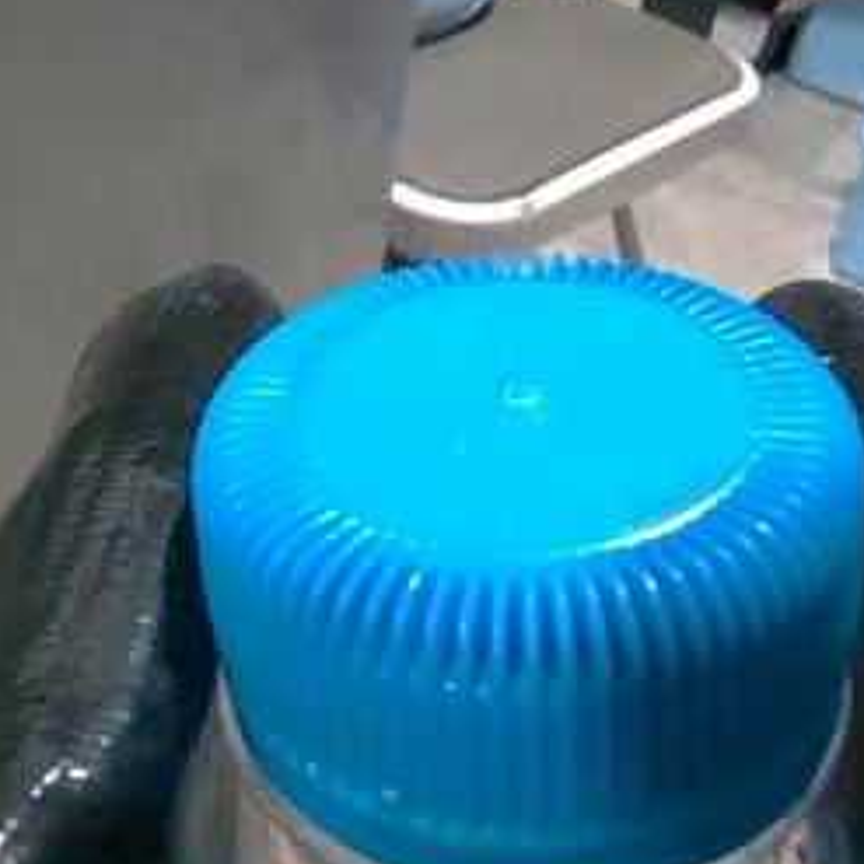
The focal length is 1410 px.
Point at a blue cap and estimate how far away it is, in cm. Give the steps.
Position in the image: (533, 515)
Opposite edges: (204, 578), (862, 578)
Apparent span = 862 - 204 = 658 px
True span ≈ 3.0 cm
Depth = focal length * true span / apparent span = 1410 * 3.0 / 658 = 6.4 cm
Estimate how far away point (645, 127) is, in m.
0.978
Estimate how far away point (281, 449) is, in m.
0.067
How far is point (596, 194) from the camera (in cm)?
92.9
